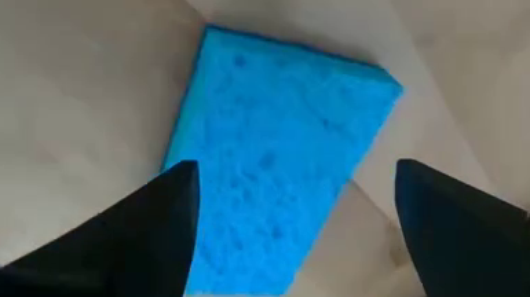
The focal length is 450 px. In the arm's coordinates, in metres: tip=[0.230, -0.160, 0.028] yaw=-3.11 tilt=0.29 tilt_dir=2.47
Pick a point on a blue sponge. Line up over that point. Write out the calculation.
Blue sponge: at (287, 106)
Going straight down, the gripper lands at: (274, 123)
Offset right in the image ≈ 0.004 m
Offset up in the image ≈ 0.005 m
Image right, in the arm's axes = (cos(yaw), sin(yaw)) = (cos(-3.11), sin(-3.11)) = (-1.000, -0.032)
Image up, in the arm's axes = (-sin(yaw), cos(yaw)) = (0.032, -1.000)
Move = offset right * image right + offset up * image up = 0.004 * (-1.000, -0.032) + 0.005 * (0.032, -1.000) = (-0.004, -0.005) m
Target = tip + move = (0.230, -0.160) + (-0.004, -0.005) = (0.226, -0.165) m
Length of the move = sqrt((-0.004)^2 + (-0.005)^2) = 0.006 m
Lined up before moving (within 0.02 m)? 0.006 < 0.02, so yes
